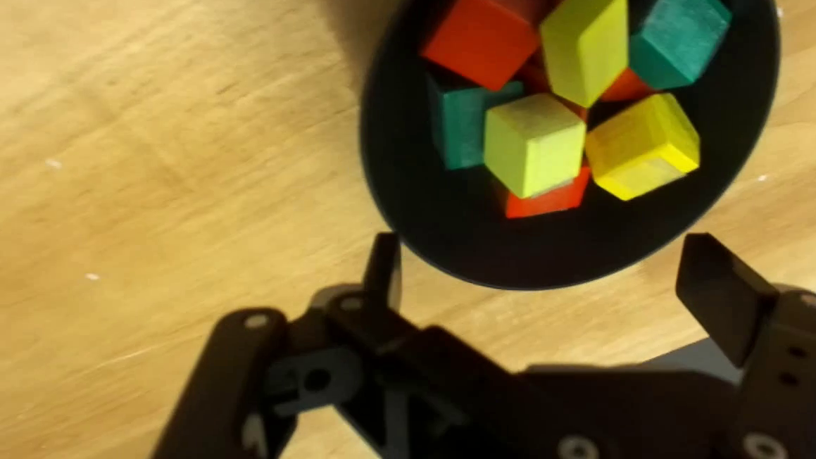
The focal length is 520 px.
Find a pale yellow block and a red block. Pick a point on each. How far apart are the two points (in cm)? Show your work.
Pale yellow block: pixel (534, 146), depth ≈ 21.1 cm
Red block: pixel (485, 37), depth ≈ 19.6 cm
Difference across the image ≈ 4.5 cm
Depth difference = 21.1 - 19.6 = 1.5 cm
Distance = √(difference across the image² + depth difference²) = √(4.5² + 1.5²) = 4.7 cm
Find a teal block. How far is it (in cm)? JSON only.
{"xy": [683, 29], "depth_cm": 20.3}
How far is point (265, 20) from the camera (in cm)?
22.4
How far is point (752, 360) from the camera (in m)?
0.091
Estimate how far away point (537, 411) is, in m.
0.074
